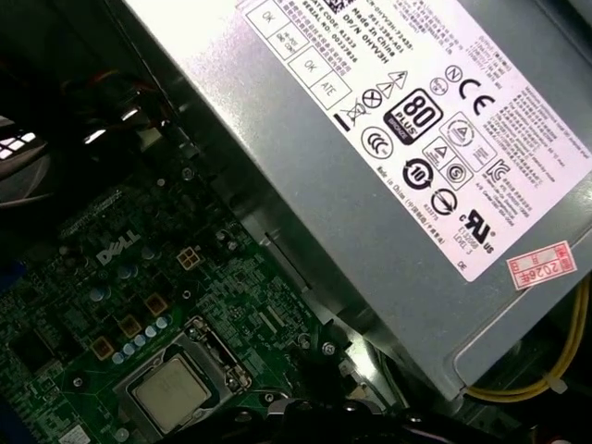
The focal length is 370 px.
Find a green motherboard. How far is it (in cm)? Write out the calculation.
Location: (146, 323)
Opposite edges: (27, 425), (257, 244)
Size in the image = sqrt((257 - 27)^2 + (425 - 244)^2) = 293 px
Actual size ≈ 15.9 cm
Distance from the camera = focal length * actual size / size in the image = 370 * 15.9 / 293 = 20.1 cm
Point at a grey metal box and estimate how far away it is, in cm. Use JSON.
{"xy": [449, 326], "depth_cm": 7.7}
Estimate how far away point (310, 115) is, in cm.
8.0
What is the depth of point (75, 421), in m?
0.199
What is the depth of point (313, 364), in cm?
21.3
